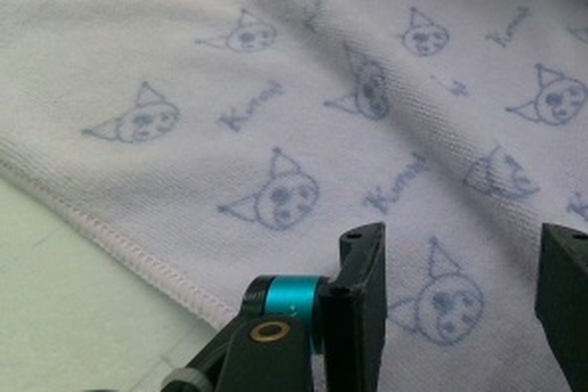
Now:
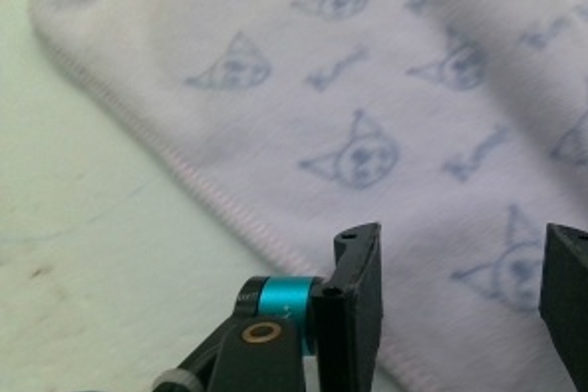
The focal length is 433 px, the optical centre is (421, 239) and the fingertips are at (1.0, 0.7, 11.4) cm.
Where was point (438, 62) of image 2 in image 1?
[352, 92]
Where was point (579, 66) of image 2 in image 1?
[497, 93]
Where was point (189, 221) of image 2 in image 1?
[98, 273]
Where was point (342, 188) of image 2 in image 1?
[263, 230]
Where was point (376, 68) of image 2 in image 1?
[291, 103]
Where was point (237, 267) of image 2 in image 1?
[151, 316]
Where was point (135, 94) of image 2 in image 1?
[22, 149]
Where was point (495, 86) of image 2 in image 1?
[410, 112]
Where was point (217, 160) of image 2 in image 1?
[127, 210]
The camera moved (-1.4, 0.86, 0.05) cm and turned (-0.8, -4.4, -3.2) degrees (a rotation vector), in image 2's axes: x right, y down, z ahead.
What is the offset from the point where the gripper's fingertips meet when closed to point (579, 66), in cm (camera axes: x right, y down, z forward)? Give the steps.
Same point in image 1: (497, 93)
Lens distortion: small
With the camera's turn undone = (497, 93) rotated by (0.8, 4.4, 3.2) degrees = (541, 89)
Shift in x = 541 − 579 = -38 px
Pixels from centre = 541 − 421 = 120 px
Depth = (focal length × move right − pixels from centre × move ahead) / shift = (433 × (-1.4) − 120 × 0.05) / (-38) = (-606.2 − 6) / (-38) = -612.2 / (-38) = 16.1 cm
Right of the camera = (x − centre x) × depth / focal length = (579 − 421) × 16.1 / 433 = 5.9 cm
Down from the camera = (y − centre y) × depth / focal length = (66 − 239) × 16.1 / 433 = -6.4 cm
From the fingertips = (right, down, depth) − fingertips = (5.9, -6.4, 16.1) − (1.0, 0.7, 11.4) = (4.9, -7.1, 4.7) cm
Between the fingers? no
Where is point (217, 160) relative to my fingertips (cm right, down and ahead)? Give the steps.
Same point in image 1: (127, 210)
Lens distortion: small
With the camera's turn undone = (127, 210) rotated by (0.8, 4.4, 3.2) degrees = (175, 191)
Shift in x = 175 − 217 = -42 px
Pixels from centre = 175 − 421 = -246 px
Depth = (focal length × move right − pixels from centre × move ahead) / shift = (433 × (-1.4) − (-246) × 0.05) / (-42) = (-606.2 − (-12.3)) / (-42) = -593.9 / (-42) = 14.1 cm
Right of the camera = (x − centre x) × depth / focal length = (217 − 421) × 14.1 / 433 = -6.6 cm
Down from the camera = (y − centre y) × depth / focal length = (160 − 239) × 14.1 / 433 = -2.6 cm
From the fingertips = (right, down, depth) − fingertips = (-6.6, -2.6, 14.1) − (1.0, 0.7, 11.4) = (-7.6, -3.3, 2.7) cm
Between the fingers? no
